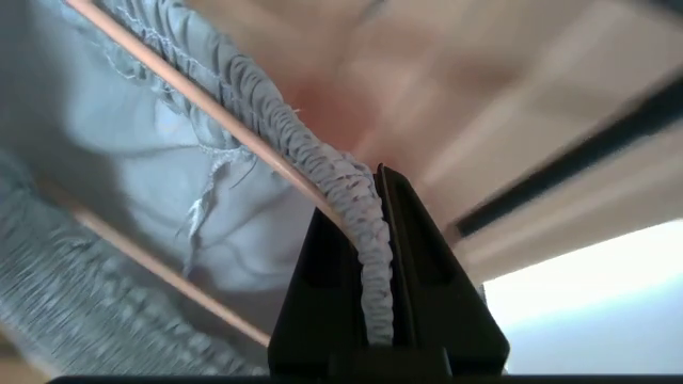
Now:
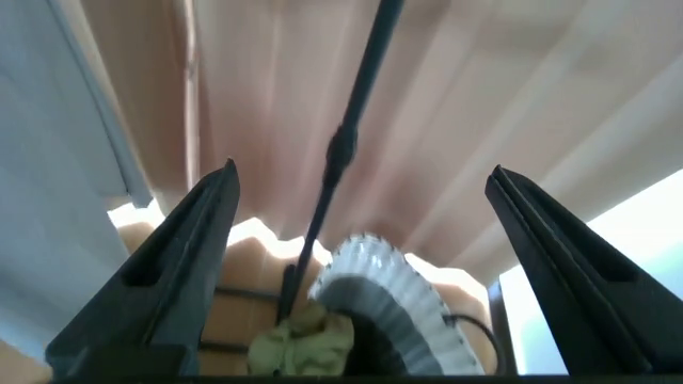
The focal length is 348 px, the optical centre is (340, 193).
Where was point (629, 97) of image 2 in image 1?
[657, 166]
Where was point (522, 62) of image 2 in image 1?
[569, 136]
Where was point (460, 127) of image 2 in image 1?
[490, 181]
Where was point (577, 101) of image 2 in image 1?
[609, 167]
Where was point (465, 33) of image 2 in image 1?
[523, 111]
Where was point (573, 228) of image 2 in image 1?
on the gripper
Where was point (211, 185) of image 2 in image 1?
on the gripper
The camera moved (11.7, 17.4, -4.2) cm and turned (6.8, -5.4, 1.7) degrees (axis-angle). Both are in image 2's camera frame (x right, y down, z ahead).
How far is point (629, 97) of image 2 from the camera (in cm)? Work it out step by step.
In image 1: (657, 166)
Lens distortion: small
Without the rotation = (657, 166) rotated by (-6.8, 5.4, -1.7) degrees = (721, 196)
Shift in y = 196 - 97 = 99 px
Pixels from centre = 196 - 193 = 3 px
Depth = (focal length * move down - pixels from centre * move ahead) / shift = (348 * 17.4 - 3 * (-4.2)) / 99 = (6055.2 - (-12.6)) / 99 = 6067.8 / 99 = 61.3 cm
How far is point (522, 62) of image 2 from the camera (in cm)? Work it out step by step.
In image 1: (569, 136)
Lens distortion: small
Without the rotation = (569, 136) rotated by (-6.8, 5.4, -1.7) degrees = (614, 168)
Shift in y = 168 - 62 = 106 px
Pixels from centre = 168 - 193 = -25 px
Depth = (focal length * move down - pixels from centre * move ahead) / shift = (348 * 17.4 - (-25) * (-4.2)) / 106 = (6055.2 - 105) / 106 = 5950.2 / 106 = 56.1 cm
